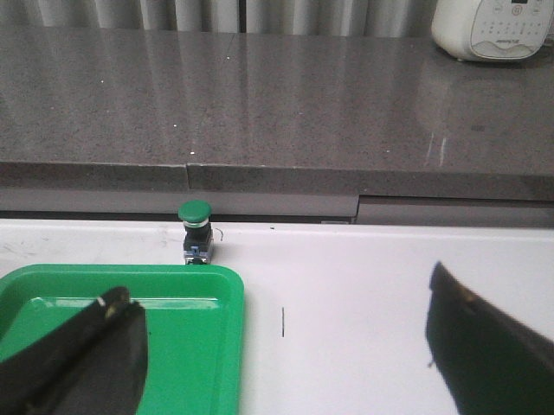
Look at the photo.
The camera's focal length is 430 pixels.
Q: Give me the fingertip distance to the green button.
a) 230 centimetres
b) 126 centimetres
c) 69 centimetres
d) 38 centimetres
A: d
